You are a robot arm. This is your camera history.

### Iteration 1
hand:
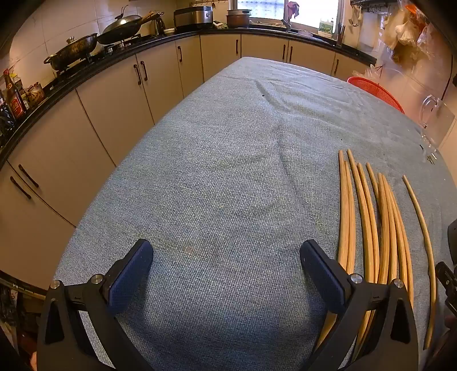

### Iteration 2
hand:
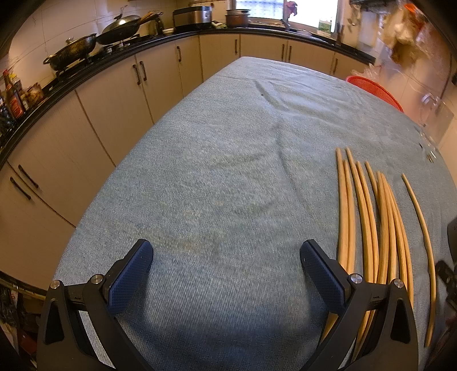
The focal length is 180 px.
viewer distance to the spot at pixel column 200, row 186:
138 mm
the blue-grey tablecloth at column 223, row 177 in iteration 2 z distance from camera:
144 mm
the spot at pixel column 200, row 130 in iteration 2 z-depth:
180 mm
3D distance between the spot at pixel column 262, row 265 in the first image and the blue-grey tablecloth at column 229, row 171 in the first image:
80 mm
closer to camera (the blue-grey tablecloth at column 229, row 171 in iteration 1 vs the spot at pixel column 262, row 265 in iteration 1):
the spot at pixel column 262, row 265 in iteration 1
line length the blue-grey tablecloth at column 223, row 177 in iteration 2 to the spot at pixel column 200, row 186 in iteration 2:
20 mm
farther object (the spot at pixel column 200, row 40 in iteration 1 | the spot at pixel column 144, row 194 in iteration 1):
the spot at pixel column 200, row 40 in iteration 1
